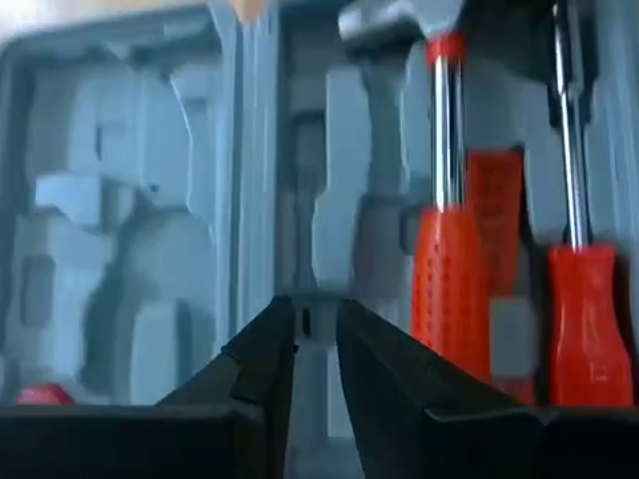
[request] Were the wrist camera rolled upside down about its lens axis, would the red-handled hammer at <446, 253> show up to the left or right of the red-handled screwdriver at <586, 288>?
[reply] right
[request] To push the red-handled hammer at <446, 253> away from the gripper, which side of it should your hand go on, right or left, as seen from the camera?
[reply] left
